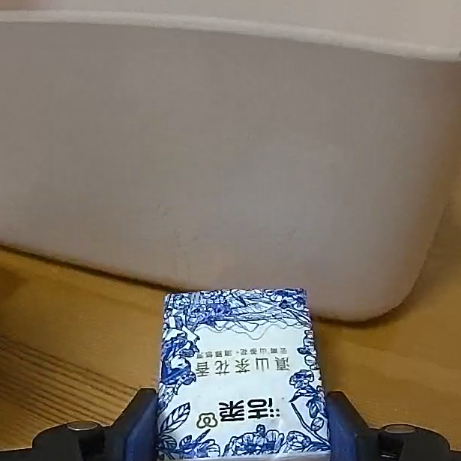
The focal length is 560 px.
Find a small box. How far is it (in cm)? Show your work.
Location: (240, 380)
Edge pixels: (158, 391), (321, 388)
Size in the image = √((321 − 158)² + (391 − 388)²) = 163 px
Actual size ≈ 4.2 cm
Distance = focal length × actual size / size in the image = 560 × 4.2 / 163 = 14.4 cm
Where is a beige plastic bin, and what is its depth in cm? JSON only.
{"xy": [165, 109], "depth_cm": 16.6}
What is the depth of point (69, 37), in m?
0.154
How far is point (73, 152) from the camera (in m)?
0.188
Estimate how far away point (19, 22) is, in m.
0.154
